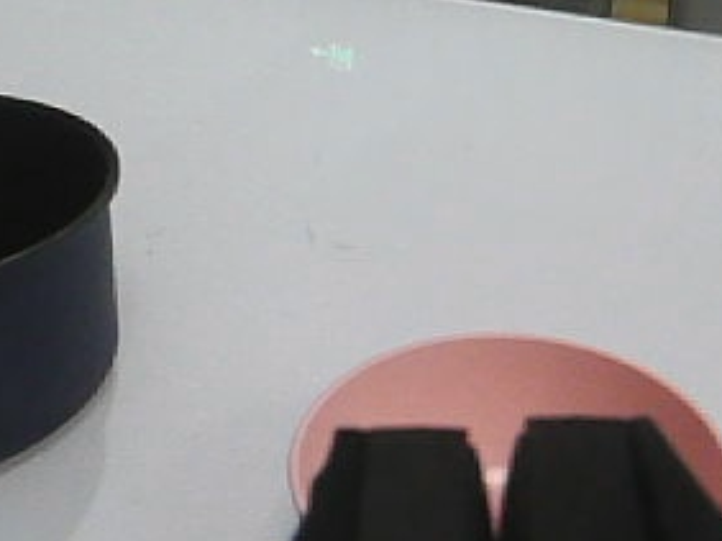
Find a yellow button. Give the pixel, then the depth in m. not found
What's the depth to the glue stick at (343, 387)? not in this picture
Roughly how far is the bowl at (510, 380) from point (21, 301) in the actual scene? 0.168 meters
